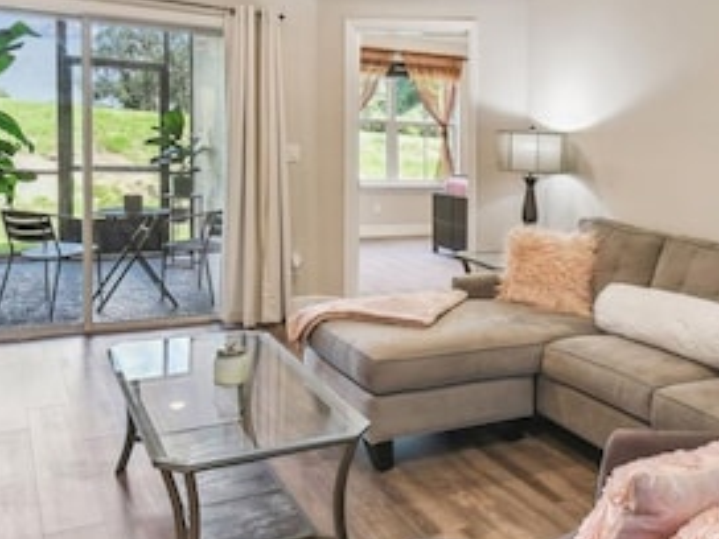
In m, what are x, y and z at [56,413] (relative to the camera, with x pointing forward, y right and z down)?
(4.19, -1.45, 0.68)

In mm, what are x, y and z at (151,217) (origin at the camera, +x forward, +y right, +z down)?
(5714, -1426, -395)

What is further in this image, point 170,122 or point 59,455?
point 170,122

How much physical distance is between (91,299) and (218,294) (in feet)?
2.75

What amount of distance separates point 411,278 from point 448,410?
14.3 feet

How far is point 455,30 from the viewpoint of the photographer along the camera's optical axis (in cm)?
545

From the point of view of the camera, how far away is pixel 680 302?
11.1ft

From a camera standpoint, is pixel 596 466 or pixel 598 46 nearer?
pixel 596 466

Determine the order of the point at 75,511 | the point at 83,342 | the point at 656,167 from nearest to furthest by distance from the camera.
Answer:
the point at 75,511, the point at 656,167, the point at 83,342

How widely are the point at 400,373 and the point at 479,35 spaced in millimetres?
3016

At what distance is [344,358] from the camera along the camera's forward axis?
11.6 ft

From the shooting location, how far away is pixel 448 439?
149 inches

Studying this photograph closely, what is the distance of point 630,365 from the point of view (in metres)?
3.17

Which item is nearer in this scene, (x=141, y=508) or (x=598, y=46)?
(x=141, y=508)

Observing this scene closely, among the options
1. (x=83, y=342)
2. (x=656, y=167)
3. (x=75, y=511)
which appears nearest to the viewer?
(x=75, y=511)

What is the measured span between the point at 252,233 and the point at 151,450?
3.27 meters

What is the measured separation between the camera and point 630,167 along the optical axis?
4487 millimetres

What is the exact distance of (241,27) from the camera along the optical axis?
537 cm

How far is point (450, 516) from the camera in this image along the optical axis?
10.0 ft

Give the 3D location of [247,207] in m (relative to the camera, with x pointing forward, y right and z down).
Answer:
(5.60, -0.76, -0.46)

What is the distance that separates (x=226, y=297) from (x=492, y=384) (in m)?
2.67

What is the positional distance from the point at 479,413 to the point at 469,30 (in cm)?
303

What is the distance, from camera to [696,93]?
3947 millimetres
